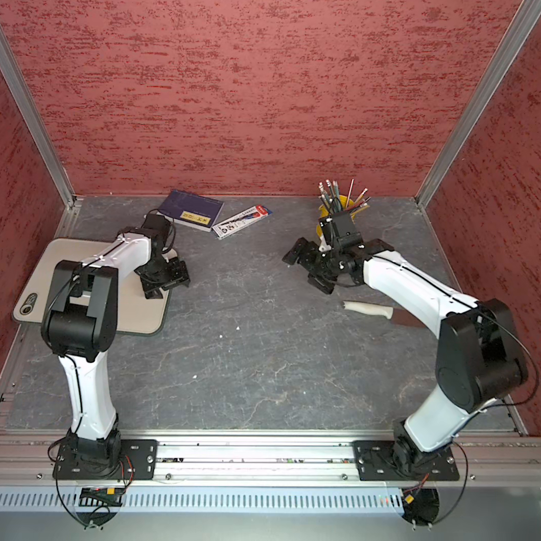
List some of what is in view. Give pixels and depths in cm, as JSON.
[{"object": "white red pen package", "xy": [250, 216], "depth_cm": 116.2}]
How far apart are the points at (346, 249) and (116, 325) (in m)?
0.423
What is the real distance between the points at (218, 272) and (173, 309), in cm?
16.7
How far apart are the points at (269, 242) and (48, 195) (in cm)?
70.0
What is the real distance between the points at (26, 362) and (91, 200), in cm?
53.5
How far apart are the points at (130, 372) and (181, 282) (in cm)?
24.0
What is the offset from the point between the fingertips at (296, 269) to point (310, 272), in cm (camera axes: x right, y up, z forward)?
1.3, 0.5, -10.2
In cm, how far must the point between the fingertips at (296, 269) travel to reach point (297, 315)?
13.2
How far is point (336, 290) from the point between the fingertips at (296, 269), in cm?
16.7
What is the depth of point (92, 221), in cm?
117.3
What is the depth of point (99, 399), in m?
0.616
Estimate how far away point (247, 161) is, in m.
1.159
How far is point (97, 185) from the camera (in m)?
1.242
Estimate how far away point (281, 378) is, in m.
0.864
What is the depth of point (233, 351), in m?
0.905
